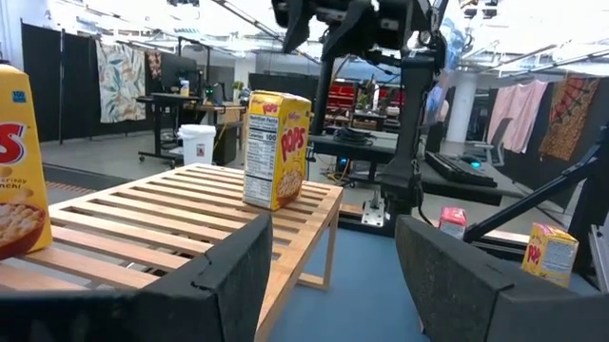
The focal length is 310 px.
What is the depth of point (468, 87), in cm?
486.0
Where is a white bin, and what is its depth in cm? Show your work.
Position in the image: (197, 134)
Opposite edges: (183, 144), (213, 144)
Apparent size = 213 − 183 = 30 px
Actual size ≈ 36.5 cm
Distance = focal length × actual size / apparent size = 310 × 36.5 / 30 = 377.2 cm
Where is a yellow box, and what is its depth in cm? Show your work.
Position in the image: (280, 110)
Opposite edges: (272, 209), (280, 93)
Apparent size = √((280 − 272)² + (209 − 93)²) = 116 px
Actual size ≈ 12.5 cm
Distance = focal length × actual size / apparent size = 310 × 12.5 / 116 = 33.4 cm
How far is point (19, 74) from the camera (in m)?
0.19
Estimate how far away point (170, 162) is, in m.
4.17
